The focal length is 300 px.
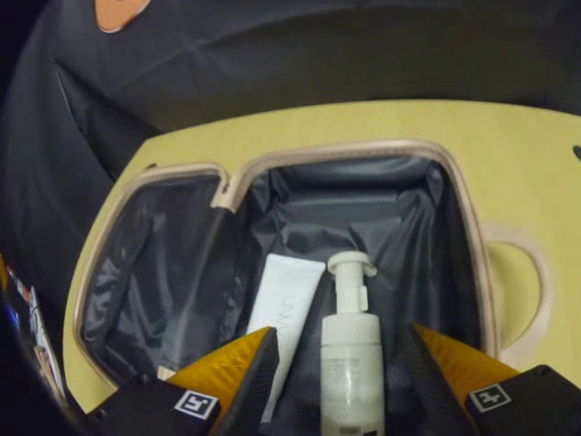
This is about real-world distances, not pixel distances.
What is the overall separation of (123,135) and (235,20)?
0.297 metres

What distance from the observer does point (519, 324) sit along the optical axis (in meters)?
0.197

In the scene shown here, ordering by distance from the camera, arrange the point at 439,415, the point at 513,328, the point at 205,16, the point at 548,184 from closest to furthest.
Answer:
the point at 439,415 → the point at 513,328 → the point at 548,184 → the point at 205,16

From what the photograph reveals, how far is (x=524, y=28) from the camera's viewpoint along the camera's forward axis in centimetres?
31.7

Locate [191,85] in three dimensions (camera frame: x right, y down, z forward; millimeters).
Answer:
(-175, -252, 450)

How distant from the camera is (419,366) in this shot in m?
0.106

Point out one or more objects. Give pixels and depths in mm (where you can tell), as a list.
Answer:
- suitcase (338, 168): 311 mm
- pump bottle (351, 388)
- table (559, 232)
- white tube (284, 306)

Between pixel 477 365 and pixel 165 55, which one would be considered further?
pixel 165 55

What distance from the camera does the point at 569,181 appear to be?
25.9 cm

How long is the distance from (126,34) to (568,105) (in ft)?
2.706

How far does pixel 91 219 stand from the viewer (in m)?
0.586

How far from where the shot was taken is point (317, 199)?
1.104ft

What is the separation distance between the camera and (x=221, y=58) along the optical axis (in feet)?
1.399

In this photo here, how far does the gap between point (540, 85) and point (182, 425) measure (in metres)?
0.714

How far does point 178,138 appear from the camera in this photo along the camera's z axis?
19.98 inches

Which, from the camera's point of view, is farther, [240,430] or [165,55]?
[165,55]

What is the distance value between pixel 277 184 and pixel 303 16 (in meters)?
0.337

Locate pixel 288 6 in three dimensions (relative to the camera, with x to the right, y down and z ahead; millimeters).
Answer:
(-19, -388, 379)
